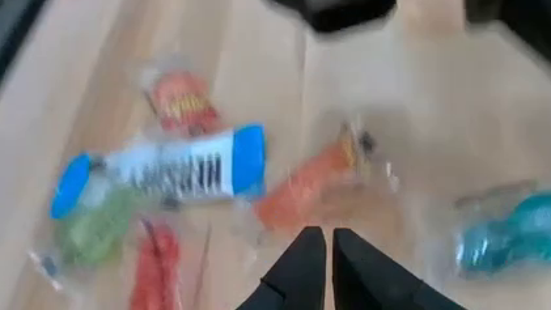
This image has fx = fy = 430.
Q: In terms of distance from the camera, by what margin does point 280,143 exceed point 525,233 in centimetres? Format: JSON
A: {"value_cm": 5.3}
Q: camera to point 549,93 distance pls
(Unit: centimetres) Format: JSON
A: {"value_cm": 16.5}
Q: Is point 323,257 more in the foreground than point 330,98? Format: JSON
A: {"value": true}
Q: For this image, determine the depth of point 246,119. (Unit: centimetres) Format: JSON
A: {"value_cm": 19.8}
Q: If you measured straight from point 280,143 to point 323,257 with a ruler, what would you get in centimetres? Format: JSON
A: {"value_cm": 10.4}
